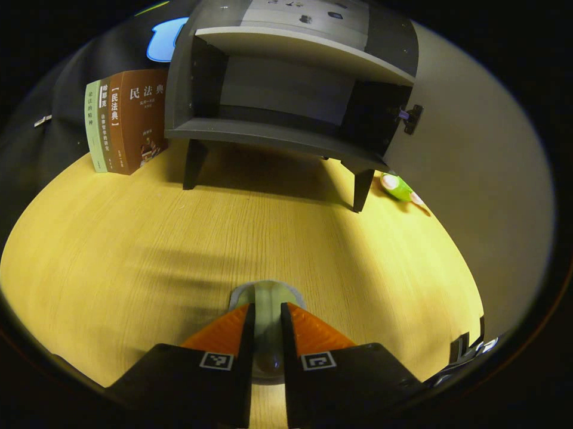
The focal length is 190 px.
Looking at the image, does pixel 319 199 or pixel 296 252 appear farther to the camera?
pixel 319 199

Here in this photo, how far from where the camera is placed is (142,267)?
0.17 metres

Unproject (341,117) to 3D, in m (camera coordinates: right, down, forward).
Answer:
(0.161, -0.308, 0.460)

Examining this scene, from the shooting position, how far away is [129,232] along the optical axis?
197mm

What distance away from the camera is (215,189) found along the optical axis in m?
0.31

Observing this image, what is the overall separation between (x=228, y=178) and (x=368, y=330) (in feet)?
1.21

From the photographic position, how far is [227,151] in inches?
17.26

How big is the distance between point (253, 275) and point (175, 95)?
0.29 m

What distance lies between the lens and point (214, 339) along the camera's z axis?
80 mm

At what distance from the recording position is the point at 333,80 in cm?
37.9

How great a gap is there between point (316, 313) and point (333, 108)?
20.93 inches

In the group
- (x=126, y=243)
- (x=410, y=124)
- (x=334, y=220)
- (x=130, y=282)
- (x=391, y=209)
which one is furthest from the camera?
(x=391, y=209)

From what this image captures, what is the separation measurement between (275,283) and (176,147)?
457 millimetres

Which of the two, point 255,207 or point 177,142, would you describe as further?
point 177,142

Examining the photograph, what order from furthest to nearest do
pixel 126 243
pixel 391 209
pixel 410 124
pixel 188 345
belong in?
pixel 391 209 → pixel 410 124 → pixel 126 243 → pixel 188 345

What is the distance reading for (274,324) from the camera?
0.373ft

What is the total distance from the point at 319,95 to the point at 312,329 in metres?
0.55

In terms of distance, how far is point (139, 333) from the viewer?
111 mm

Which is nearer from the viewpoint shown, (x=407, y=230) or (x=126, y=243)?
(x=126, y=243)

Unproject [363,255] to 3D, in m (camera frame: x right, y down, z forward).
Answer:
(0.124, 0.074, 0.282)

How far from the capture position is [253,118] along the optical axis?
1.028 feet

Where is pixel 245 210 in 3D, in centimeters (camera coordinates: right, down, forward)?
(-6.4, -0.8, 29.4)

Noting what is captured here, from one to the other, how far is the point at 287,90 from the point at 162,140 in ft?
1.15
